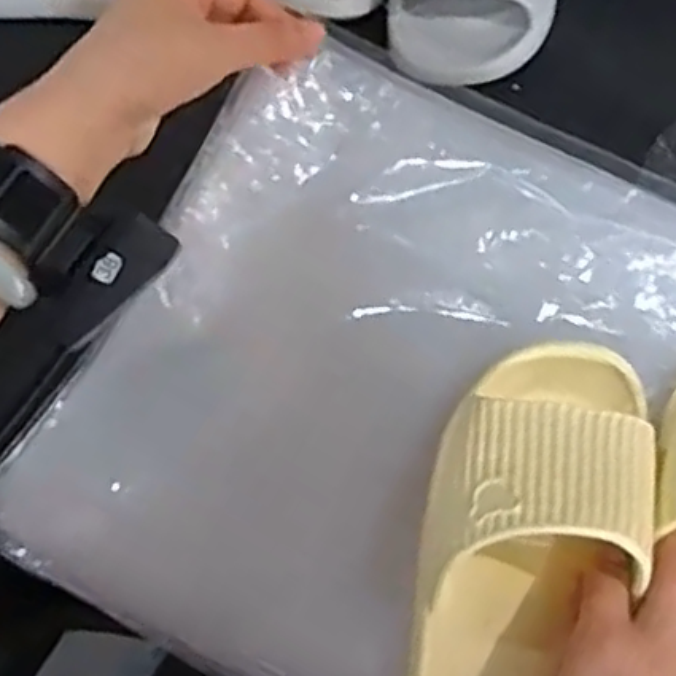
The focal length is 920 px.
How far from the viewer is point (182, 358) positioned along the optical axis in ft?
1.633

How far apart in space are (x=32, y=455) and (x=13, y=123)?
0.168 metres

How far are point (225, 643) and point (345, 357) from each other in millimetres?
154

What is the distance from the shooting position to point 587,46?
2.004 feet

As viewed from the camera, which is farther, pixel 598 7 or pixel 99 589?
pixel 598 7

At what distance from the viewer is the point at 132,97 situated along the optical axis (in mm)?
418

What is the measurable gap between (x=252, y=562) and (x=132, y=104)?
225mm

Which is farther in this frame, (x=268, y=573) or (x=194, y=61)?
(x=268, y=573)

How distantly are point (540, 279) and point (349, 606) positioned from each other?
0.629 feet

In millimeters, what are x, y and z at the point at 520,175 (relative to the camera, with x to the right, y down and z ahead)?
(99, -87, 488)

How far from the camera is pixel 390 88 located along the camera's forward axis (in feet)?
1.672

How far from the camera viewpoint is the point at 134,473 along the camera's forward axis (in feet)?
1.596

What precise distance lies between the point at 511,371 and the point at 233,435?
14.8 centimetres

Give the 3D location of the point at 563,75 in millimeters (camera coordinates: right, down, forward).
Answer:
(151, -176, 604)

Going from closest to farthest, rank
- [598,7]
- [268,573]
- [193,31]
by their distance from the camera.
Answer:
[193,31], [268,573], [598,7]

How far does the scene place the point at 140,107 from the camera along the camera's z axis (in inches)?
16.62

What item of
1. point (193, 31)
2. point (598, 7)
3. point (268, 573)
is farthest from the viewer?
point (598, 7)

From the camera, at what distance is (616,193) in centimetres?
48.2

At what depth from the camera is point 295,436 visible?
486 millimetres

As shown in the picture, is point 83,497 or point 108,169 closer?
point 108,169

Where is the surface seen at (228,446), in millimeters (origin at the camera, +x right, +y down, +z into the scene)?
(-55, 56, 489)

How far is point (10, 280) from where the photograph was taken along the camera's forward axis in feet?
1.355

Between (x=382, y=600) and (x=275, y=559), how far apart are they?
0.060 m
